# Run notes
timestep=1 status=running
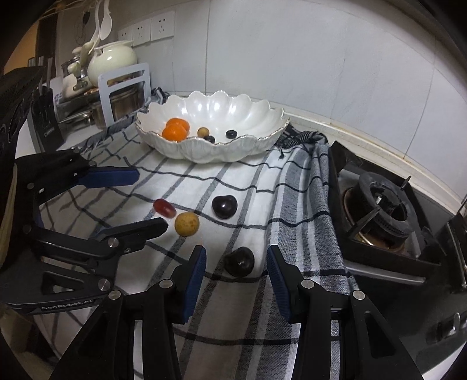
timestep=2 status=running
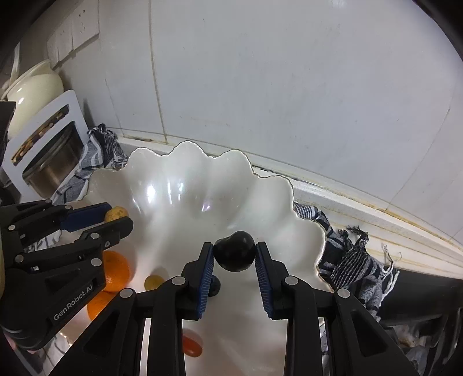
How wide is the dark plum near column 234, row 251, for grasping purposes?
28 mm.
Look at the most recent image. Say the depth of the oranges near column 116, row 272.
132 mm.
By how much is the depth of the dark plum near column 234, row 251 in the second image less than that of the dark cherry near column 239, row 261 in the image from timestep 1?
40 mm.
